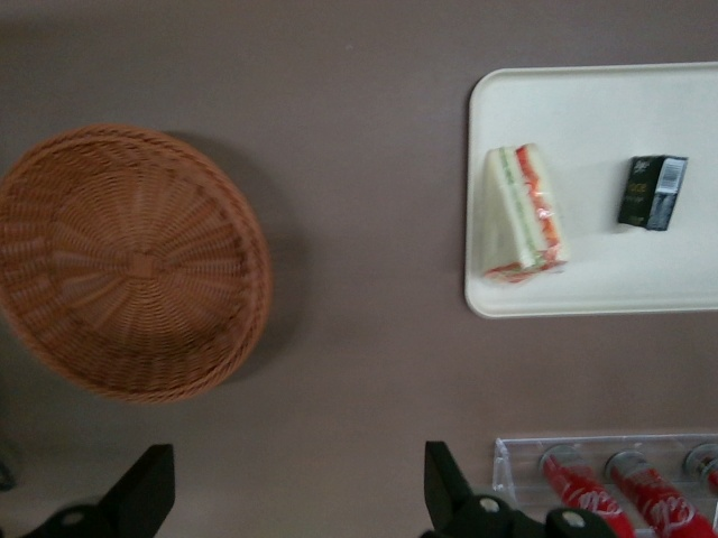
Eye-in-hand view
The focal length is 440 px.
Question: Would you say the basket at (x=129, y=261) lies more than 40 inches from where the camera is? Yes or no?
Answer: no

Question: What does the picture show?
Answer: A robot gripper's view of a surface with a wicker basket, a white tray of packaged items and some red drinks in a clear container.

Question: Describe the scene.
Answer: A round woven basket sits empty on the left of a plain grey-brown surface. On the right, a white tray holds a wrapped sandwich and a small dark box, and below it a clear container holds red cans or bottles. Black gripper fingers reach in from the bottom edge.

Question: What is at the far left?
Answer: A round wicker basket

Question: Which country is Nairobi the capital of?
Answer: Kenya

